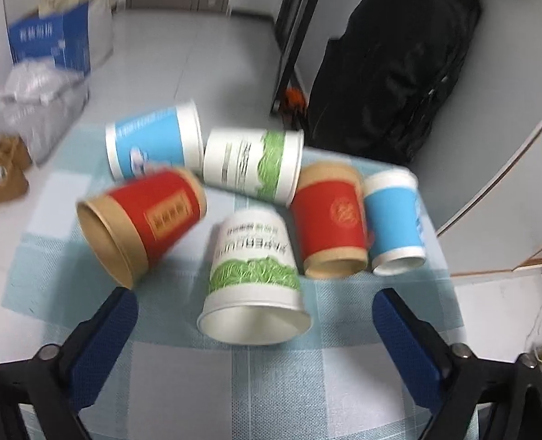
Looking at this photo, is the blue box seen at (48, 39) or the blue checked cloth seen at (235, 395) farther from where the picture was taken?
blue box
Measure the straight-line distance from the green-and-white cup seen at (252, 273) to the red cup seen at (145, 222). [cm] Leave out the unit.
6.2
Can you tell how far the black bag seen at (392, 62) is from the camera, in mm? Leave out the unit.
346
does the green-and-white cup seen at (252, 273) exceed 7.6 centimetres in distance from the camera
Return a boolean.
True
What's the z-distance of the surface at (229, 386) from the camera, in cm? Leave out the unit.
15.3
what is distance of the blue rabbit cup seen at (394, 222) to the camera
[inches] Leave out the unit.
8.3
